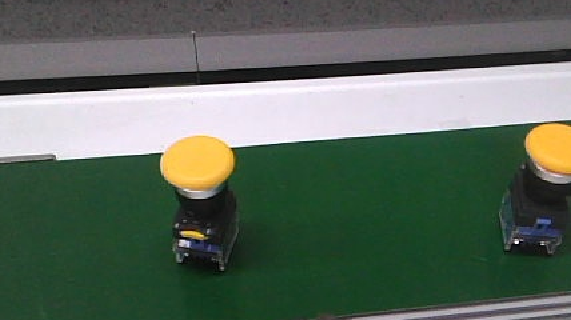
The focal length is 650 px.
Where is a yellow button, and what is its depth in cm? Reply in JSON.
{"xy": [198, 163], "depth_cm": 33.5}
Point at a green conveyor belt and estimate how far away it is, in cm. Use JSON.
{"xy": [40, 256], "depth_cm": 38.2}
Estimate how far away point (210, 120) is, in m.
0.573
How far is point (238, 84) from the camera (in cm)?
60.7
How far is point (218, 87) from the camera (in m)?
0.604
